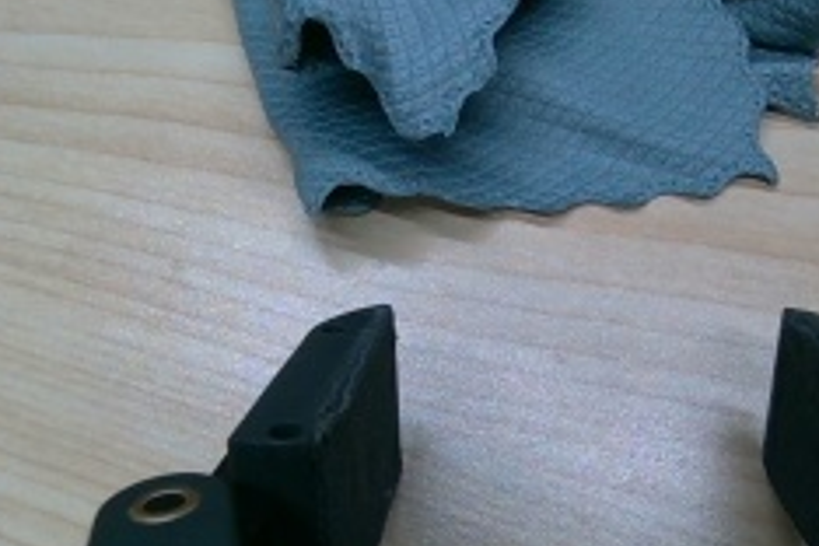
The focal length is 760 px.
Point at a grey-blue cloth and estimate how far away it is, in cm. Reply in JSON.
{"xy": [537, 68], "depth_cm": 13.5}
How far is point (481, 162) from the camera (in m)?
0.13
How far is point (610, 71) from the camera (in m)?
0.14
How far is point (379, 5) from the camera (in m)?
0.12
